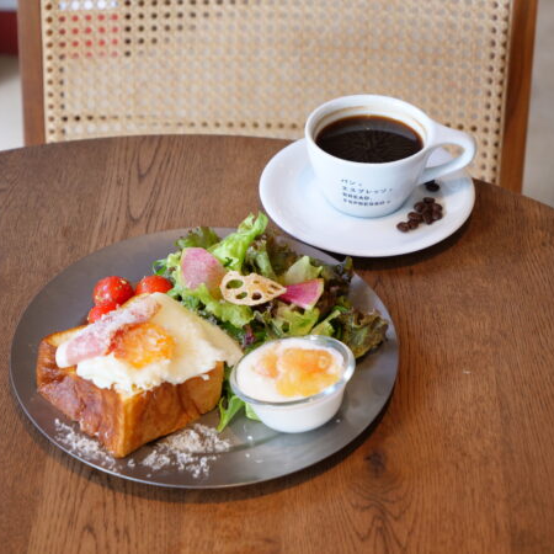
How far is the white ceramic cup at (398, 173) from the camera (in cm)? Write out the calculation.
Endpoints: (307, 151), (476, 151)
Actual size ≈ 12.1 cm
Size in the image = 476 - 307 = 169 px
Focal length ≈ 1620 px
Distance from the camera = focal length × actual size / size in the image = 1620 × 12.1 / 169 = 116.0 cm
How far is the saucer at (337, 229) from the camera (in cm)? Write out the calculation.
Endpoints: (258, 180), (466, 222)
Actual size ≈ 15.4 cm
Size in the image = √((466 - 258)² + (222 - 180)²) = 212 px
Distance from the camera = focal length × actual size / size in the image = 1620 × 15.4 / 212 = 117.7 cm
